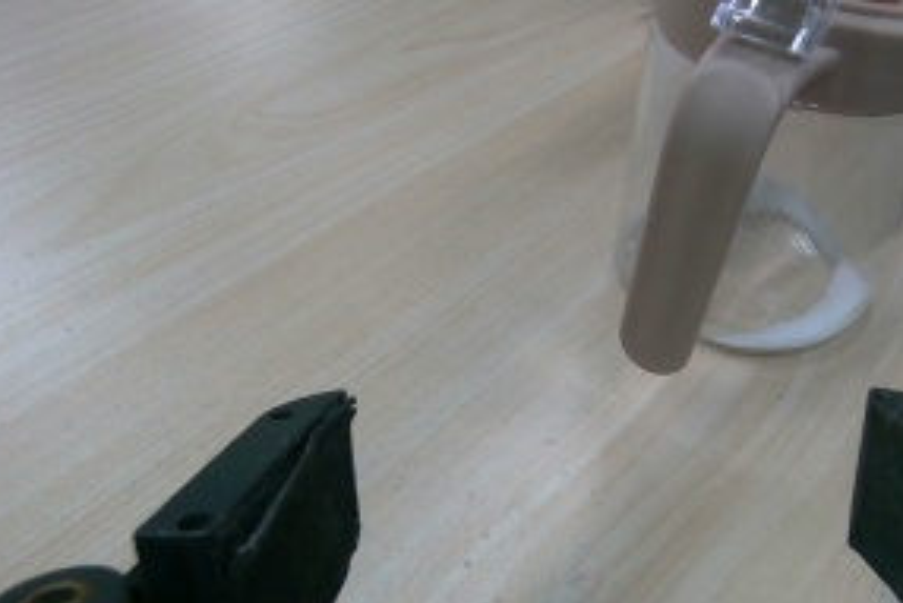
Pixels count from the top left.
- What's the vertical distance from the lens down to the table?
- 148 millimeters.
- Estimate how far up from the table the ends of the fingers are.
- 54 millimeters.
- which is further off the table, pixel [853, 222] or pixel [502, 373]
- Pixel [853, 222].
